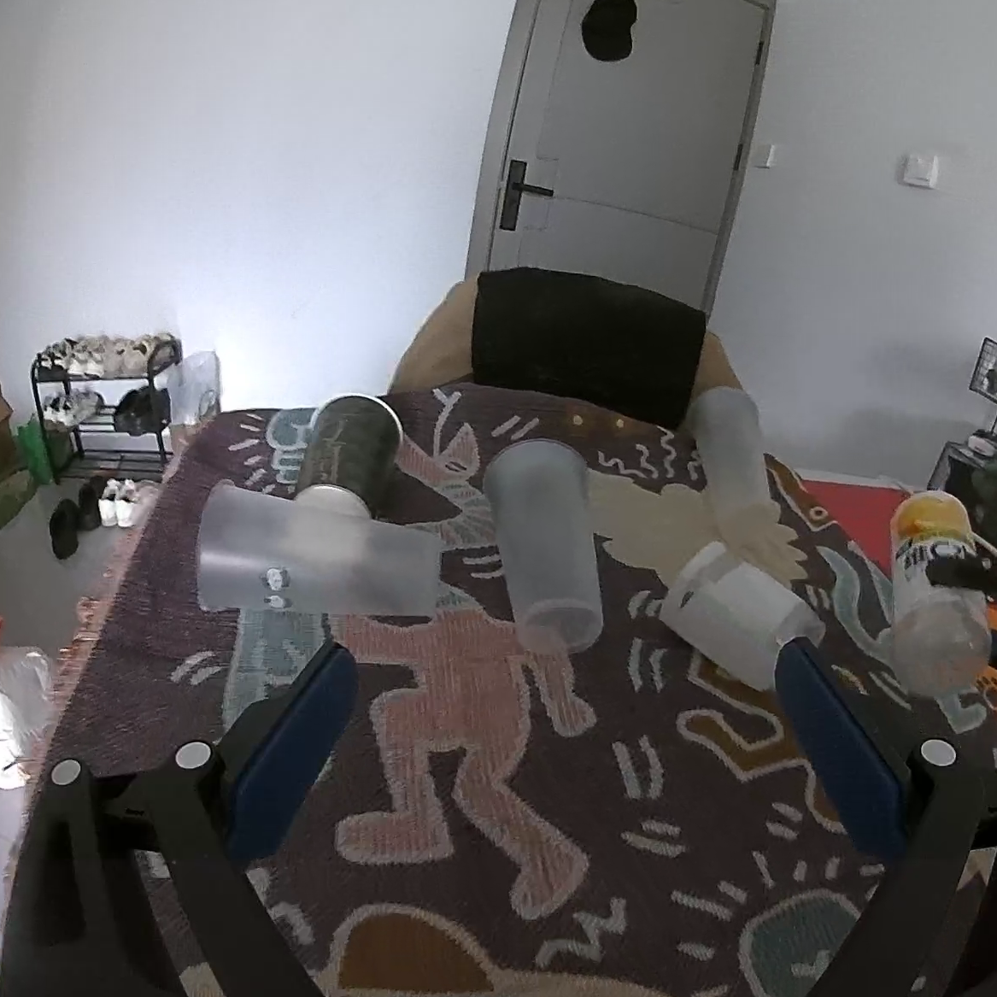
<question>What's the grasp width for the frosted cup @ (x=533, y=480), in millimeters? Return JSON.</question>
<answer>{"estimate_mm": 64}</answer>
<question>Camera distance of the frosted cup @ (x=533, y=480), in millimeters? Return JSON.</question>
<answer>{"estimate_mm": 383}</answer>
